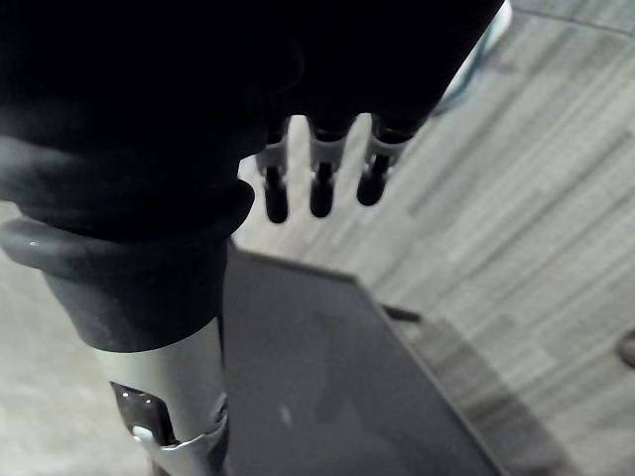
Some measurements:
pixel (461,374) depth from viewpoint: 23.1 inches
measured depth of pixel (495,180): 23.2 inches
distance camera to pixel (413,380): 15.2 inches
